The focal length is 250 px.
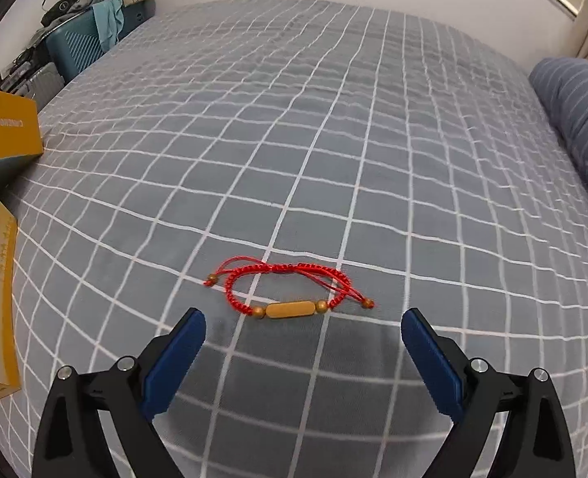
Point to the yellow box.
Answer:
[5,128]

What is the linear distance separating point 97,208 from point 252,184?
6.42 inches

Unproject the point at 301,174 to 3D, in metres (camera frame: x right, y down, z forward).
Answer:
(0.006, -0.056, 0.216)

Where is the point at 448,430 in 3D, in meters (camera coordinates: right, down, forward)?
(0.099, 0.125, 0.105)

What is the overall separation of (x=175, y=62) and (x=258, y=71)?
234 millimetres

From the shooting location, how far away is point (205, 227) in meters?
0.185

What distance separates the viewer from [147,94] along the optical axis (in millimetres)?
327

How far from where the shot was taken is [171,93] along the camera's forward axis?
0.317m

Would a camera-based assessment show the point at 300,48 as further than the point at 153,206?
Yes

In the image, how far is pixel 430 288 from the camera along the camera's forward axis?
159 millimetres

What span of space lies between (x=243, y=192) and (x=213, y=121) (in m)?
0.127

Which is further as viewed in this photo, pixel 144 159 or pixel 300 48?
pixel 300 48

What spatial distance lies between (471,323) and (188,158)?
0.944 feet

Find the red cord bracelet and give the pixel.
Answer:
(289, 290)

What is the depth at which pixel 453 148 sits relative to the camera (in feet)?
0.838

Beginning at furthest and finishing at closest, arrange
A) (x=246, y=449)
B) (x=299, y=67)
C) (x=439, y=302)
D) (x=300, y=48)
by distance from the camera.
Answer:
(x=300, y=48) > (x=299, y=67) > (x=439, y=302) > (x=246, y=449)

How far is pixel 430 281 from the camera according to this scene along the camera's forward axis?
162 mm

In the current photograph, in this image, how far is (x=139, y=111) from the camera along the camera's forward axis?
29.3 cm

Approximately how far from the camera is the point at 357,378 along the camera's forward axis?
0.421ft

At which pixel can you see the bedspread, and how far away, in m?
(340, 140), 0.245 m
